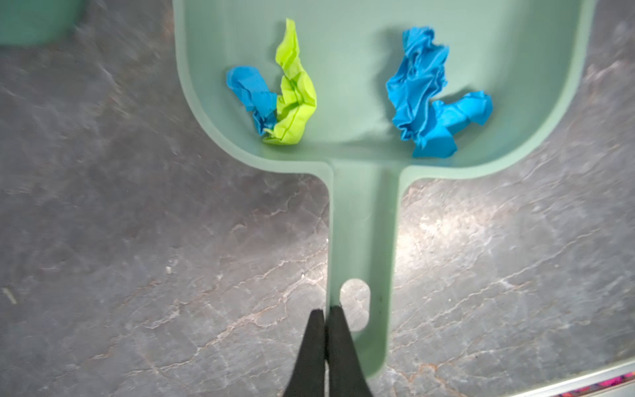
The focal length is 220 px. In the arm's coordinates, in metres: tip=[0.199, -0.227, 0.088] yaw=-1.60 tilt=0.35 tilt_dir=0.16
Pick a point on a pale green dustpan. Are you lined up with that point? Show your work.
Pale green dustpan: at (517, 43)
Going straight down, the gripper lands at: (326, 253)
Gap right in the image ≈ 0.104 m
Gap up in the image ≈ 0.123 m
Image right, in the arm's axes = (cos(yaw), sin(yaw)) = (cos(-1.60), sin(-1.60)) = (-0.029, -1.000)
Image up, in the arm's axes = (-sin(yaw), cos(yaw)) = (1.000, -0.029)
Move = gap right * image right + gap up * image up = 0.104 * (-0.029, -1.000) + 0.123 * (1.000, -0.029) = (0.120, -0.108) m
Goal = tip + move = (0.199, -0.227) + (0.120, -0.108) = (0.319, -0.335) m
Distance to move = sqrt(0.120^2 + (-0.108)^2) = 0.161 m
Lined up (within 0.02 m)? 0.161 >= 0.02, so no
